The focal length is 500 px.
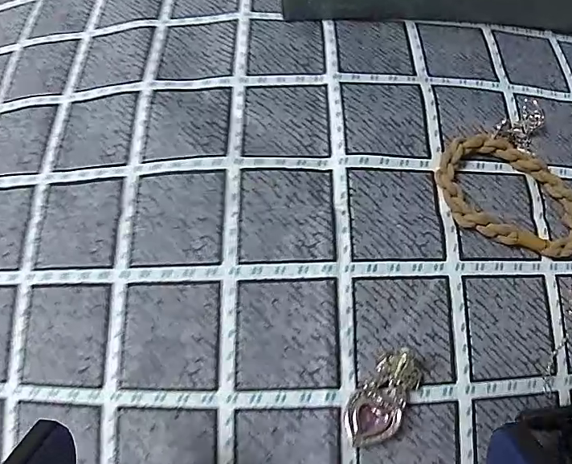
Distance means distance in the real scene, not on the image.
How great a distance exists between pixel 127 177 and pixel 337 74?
0.315ft

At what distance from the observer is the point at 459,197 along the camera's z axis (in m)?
0.173

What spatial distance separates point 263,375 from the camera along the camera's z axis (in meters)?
0.153

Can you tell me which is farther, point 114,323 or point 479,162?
point 479,162

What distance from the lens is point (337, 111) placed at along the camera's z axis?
0.194 metres

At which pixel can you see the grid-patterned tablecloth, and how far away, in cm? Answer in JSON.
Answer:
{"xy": [146, 232], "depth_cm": 17.4}

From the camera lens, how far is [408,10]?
0.214 metres

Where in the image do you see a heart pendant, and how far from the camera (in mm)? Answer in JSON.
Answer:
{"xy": [379, 413], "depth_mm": 144}

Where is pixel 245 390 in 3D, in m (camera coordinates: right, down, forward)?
(-0.013, 0.050, 0.151)

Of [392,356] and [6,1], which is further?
[6,1]

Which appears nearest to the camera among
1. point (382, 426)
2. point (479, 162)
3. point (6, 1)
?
point (382, 426)

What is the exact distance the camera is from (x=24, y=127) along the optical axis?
0.196m

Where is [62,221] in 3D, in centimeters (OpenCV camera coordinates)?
(-8.5, -0.5, 17.7)

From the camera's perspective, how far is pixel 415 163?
186 mm

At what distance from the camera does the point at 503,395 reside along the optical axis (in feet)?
0.486

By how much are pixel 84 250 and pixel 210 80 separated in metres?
0.088

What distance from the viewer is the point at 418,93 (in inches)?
7.77

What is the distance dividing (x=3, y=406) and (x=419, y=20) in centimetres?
24.4
